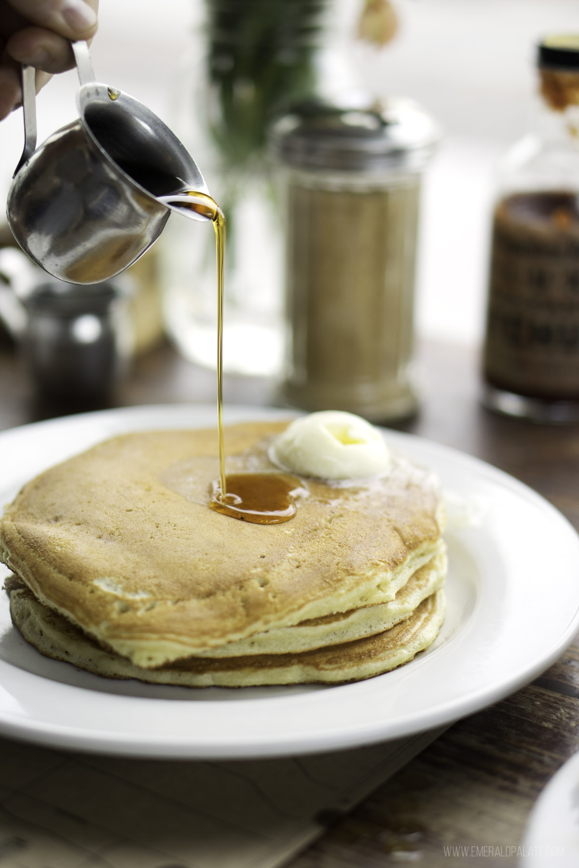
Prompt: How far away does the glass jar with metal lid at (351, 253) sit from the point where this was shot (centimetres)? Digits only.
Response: 63.8

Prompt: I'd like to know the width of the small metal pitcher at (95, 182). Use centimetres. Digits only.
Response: 6.3

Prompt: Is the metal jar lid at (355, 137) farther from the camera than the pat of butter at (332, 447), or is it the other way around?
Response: metal jar lid

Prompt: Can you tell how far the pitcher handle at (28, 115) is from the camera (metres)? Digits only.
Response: 0.480

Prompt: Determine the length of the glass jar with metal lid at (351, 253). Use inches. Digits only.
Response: 5.3

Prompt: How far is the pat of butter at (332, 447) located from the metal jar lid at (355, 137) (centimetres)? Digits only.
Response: 17.0

